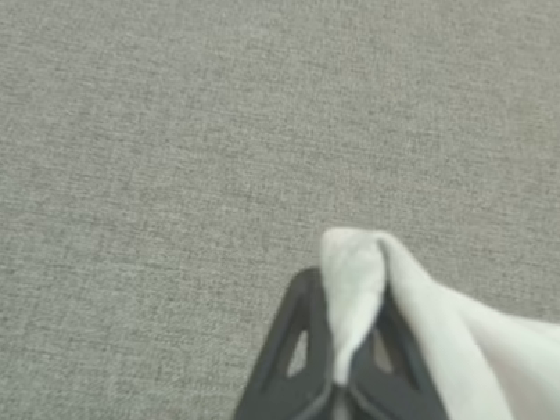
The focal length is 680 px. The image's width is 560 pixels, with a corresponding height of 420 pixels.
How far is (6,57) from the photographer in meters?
0.23

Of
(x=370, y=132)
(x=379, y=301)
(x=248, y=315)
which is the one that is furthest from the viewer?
(x=370, y=132)

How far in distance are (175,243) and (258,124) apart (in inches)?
2.18

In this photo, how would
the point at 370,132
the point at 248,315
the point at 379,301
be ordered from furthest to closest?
the point at 370,132 > the point at 248,315 > the point at 379,301

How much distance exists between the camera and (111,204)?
196mm

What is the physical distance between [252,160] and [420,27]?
10.6 centimetres

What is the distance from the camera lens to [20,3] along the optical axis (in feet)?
0.83

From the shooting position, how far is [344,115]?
0.758 ft

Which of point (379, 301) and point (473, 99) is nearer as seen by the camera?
point (379, 301)

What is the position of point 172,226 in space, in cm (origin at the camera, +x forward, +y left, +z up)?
(19.3, 3.0, -0.5)

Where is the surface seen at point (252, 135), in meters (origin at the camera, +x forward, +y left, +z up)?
(0.220, 0.009, 0.024)

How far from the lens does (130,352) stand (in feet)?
0.55

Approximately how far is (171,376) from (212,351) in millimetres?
12

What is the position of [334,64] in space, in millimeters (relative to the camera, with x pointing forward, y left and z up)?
(248, -20, 53)

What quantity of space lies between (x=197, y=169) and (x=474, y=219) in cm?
8.6

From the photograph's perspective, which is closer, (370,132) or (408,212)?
(408,212)

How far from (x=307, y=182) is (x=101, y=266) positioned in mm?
67

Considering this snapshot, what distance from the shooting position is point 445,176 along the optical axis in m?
0.22

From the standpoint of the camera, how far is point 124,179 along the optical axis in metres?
0.20

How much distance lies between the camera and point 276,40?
0.26 metres

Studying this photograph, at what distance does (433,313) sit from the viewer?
0.09m
